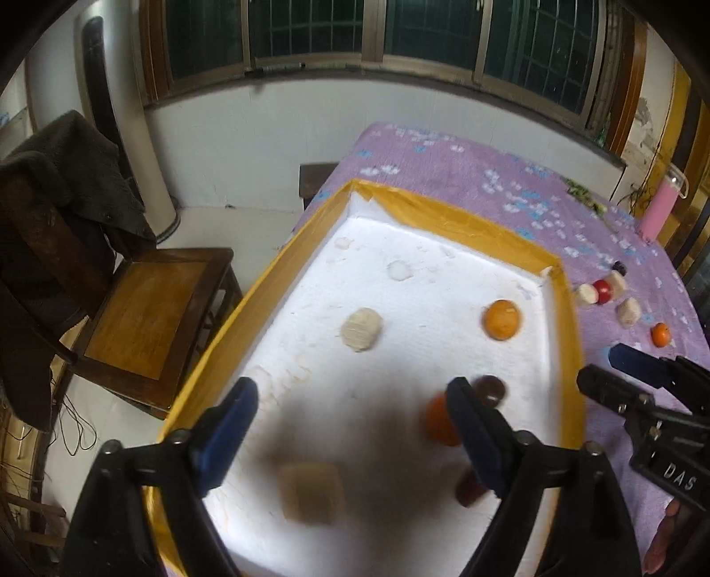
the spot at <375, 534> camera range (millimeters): 111
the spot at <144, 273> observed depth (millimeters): 594
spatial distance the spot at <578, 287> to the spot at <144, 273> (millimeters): 916
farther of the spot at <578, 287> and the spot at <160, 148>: spot at <160, 148>
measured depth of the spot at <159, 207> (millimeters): 1309
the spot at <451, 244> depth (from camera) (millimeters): 252
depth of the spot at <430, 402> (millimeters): 163
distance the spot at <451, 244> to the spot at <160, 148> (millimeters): 1892
